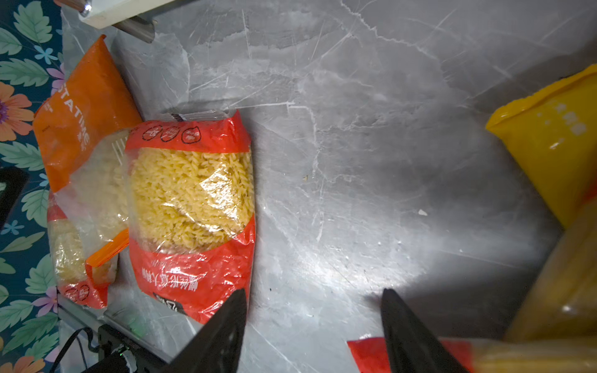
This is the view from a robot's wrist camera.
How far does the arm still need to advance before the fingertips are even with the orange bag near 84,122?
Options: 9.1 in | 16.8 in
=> 9.1 in
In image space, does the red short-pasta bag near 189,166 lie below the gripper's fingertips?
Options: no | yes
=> no
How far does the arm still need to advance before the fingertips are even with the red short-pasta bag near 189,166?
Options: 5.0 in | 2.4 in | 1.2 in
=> 5.0 in
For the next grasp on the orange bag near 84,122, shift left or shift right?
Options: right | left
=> left
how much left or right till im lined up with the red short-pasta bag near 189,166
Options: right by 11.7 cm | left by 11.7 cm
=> left by 11.7 cm
